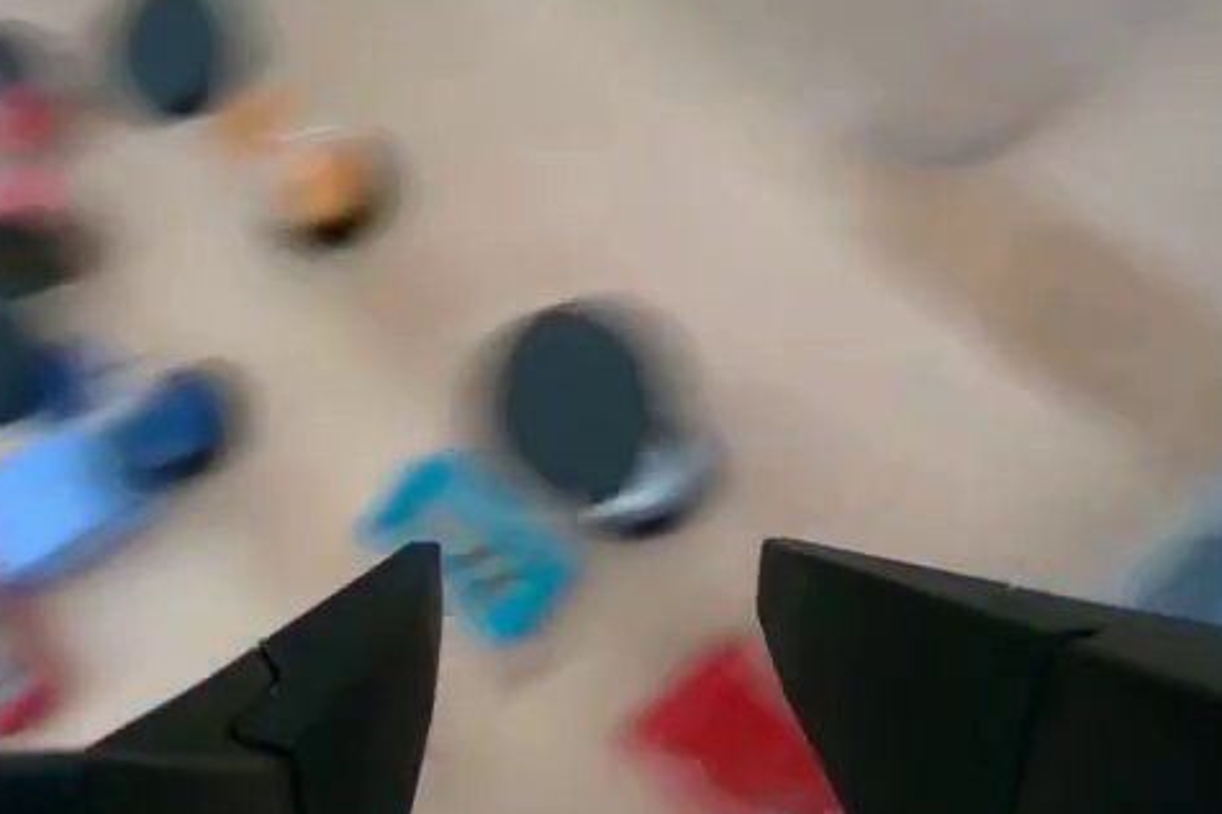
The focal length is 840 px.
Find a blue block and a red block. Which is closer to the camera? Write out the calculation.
Blue block: pixel (50, 504), depth ≈ 30.5 cm
Red block: pixel (717, 740), depth ≈ 23.8 cm
Comparison: 23.8 < 30.5
Closer: red block
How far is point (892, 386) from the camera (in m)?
0.263
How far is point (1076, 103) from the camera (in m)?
0.265
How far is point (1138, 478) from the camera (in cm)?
24.0
